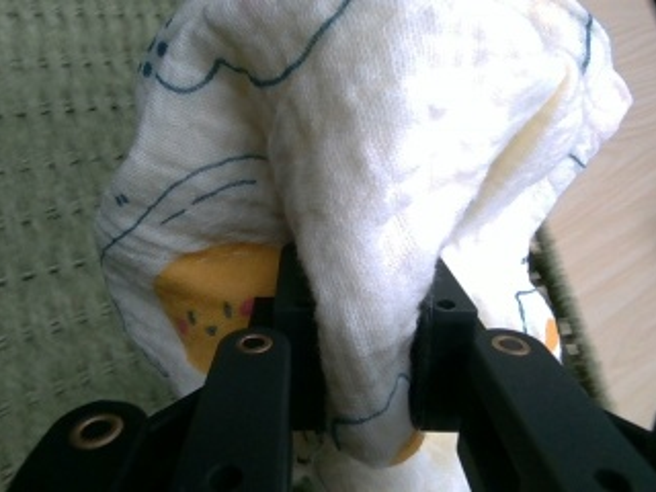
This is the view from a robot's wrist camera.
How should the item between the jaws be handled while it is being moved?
It should be held firmly but gently and lifted slowly, so that the soft fabric neither slips nor snags.
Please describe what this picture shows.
The picture shows a black two-jawed gripper holding a crumpled piece of white fabric with blue lines and yellow-orange printed shapes, above a green textured surface with a pale wood-like surface to the right.
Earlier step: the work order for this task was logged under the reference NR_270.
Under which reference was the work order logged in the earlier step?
The work order was logged under the reference NR_270.
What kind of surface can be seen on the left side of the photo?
The left side shows a green, woven-looking textile surface with rows of small dark marks.
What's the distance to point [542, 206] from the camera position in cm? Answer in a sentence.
Point [542, 206] sits 11.2 centimetres from the camera.
